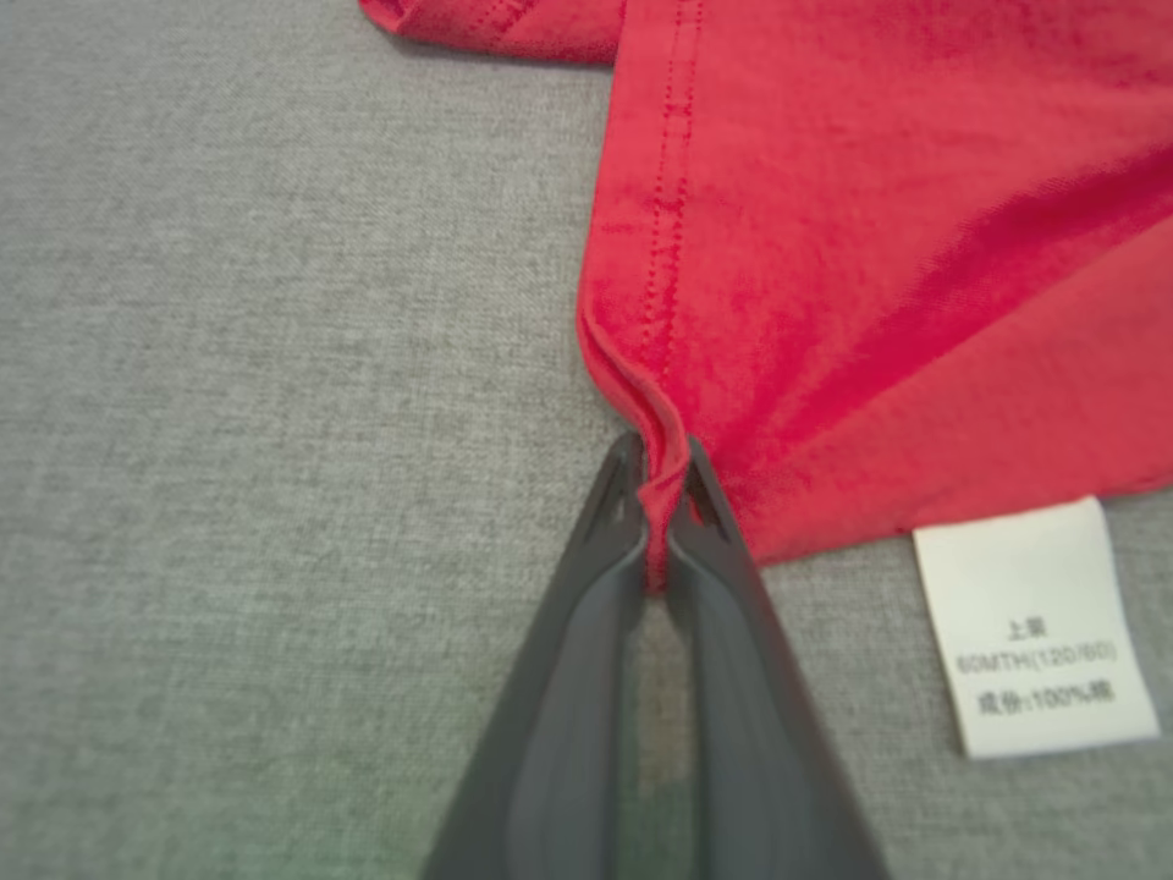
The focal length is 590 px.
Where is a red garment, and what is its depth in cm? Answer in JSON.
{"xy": [1004, 276], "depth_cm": 12.0}
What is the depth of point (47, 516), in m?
0.086
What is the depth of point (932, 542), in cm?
9.2
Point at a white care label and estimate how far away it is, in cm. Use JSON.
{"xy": [1014, 570], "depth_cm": 8.9}
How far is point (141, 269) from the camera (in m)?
0.108
